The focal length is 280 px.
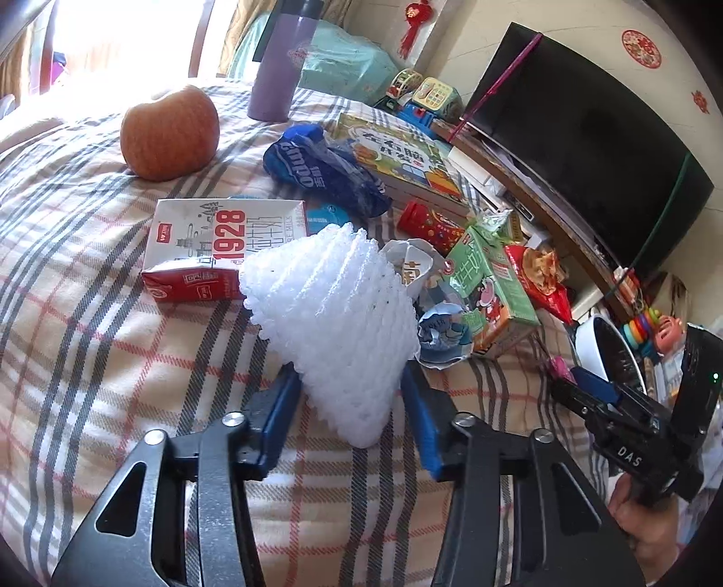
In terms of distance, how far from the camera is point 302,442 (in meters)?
0.110

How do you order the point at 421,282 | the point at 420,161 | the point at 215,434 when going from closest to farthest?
the point at 215,434, the point at 421,282, the point at 420,161

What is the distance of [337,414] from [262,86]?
0.391 m

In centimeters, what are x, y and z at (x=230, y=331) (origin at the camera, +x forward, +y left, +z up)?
(13.0, 5.8, -1.7)

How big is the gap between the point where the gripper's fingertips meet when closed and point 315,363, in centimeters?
4.1

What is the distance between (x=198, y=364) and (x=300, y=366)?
0.056 m

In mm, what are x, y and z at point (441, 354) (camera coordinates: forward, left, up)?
(137, -48, -30)

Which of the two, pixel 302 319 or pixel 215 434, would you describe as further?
pixel 302 319

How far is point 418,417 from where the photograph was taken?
3.40 inches

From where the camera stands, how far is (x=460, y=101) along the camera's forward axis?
118.1cm

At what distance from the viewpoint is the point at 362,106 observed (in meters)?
0.460

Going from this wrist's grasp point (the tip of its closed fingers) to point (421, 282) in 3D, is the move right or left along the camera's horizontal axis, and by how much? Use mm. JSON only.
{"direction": "right", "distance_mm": 38}

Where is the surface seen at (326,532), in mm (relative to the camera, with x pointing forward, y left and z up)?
(84, 9, -97)

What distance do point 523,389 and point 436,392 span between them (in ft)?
0.405

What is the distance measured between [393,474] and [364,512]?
0.023 metres

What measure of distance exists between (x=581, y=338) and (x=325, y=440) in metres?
0.316

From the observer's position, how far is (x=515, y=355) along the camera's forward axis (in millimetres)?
186

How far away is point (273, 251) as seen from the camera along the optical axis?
0.320 feet

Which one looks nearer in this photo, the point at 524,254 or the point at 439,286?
the point at 439,286

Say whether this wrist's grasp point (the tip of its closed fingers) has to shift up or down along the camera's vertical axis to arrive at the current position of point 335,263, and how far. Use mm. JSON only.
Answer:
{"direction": "up", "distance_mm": 47}

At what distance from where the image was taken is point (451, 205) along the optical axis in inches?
10.40

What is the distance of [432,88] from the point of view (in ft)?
3.838

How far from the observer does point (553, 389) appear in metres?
0.171

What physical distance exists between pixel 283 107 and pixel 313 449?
0.399 m

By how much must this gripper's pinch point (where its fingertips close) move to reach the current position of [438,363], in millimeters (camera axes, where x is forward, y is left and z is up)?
(7, -47, 0)

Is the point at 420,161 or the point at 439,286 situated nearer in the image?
the point at 439,286

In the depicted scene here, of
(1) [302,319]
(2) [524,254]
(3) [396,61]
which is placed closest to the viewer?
(1) [302,319]
